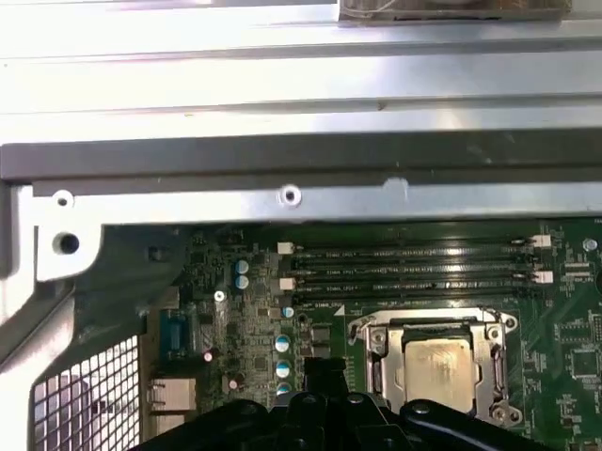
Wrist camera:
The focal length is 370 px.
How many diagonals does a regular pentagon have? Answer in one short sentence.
A regular pentagon has five diagonals.
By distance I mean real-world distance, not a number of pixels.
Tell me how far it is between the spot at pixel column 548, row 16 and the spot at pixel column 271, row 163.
about 0.285 meters
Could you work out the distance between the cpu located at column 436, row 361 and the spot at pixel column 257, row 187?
about 0.184 meters
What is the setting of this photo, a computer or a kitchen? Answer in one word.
Computer
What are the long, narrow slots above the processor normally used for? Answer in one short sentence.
They are used to hold memory modules.
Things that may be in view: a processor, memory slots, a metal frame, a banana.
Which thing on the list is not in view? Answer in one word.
Banana
